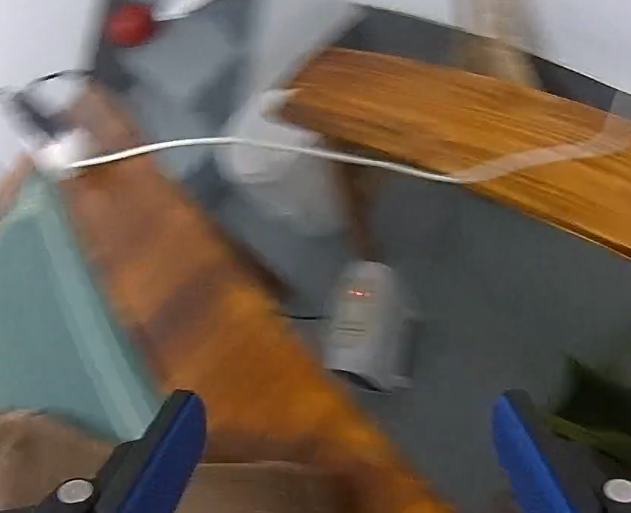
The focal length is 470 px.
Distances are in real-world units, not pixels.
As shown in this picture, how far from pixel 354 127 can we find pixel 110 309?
548 mm

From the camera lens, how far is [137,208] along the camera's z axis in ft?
1.512

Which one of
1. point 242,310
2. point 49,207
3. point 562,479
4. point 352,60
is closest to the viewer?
point 562,479

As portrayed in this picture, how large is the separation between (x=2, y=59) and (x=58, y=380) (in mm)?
1870

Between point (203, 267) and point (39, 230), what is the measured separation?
1.163ft

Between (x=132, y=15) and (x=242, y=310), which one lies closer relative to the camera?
(x=242, y=310)

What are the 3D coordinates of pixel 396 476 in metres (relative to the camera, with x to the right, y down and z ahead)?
(0.042, 0.119, 0.230)

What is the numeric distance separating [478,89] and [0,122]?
1.973m

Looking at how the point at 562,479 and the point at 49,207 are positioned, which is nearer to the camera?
the point at 562,479

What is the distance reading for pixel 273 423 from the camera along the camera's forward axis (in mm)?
278

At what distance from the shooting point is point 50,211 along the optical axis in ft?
1.882

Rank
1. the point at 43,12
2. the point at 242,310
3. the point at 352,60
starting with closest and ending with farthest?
the point at 242,310 → the point at 352,60 → the point at 43,12

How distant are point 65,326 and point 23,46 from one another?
1825 mm

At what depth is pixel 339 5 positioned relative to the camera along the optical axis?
4.681 ft

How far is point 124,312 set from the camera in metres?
0.391

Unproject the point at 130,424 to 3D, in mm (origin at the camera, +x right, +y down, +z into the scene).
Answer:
(-144, 127, 323)

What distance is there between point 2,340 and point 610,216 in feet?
2.601

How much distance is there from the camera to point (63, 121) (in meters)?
0.601

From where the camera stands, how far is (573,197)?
1.817 ft

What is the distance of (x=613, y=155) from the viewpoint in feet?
1.809

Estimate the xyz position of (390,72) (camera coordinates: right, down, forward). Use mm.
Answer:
(138, -354, 838)

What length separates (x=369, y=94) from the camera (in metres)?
0.829

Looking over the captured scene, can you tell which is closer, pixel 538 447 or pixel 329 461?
pixel 538 447
